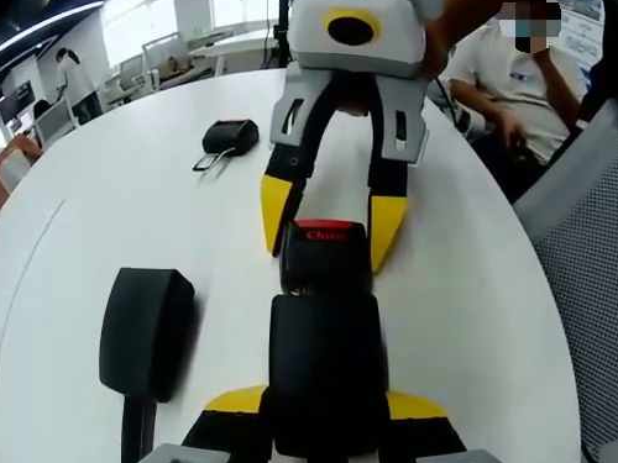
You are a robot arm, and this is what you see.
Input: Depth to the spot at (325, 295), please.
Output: 11.4 centimetres
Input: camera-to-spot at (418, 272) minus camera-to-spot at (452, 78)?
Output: -56.9 centimetres
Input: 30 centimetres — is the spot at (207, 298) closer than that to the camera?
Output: yes
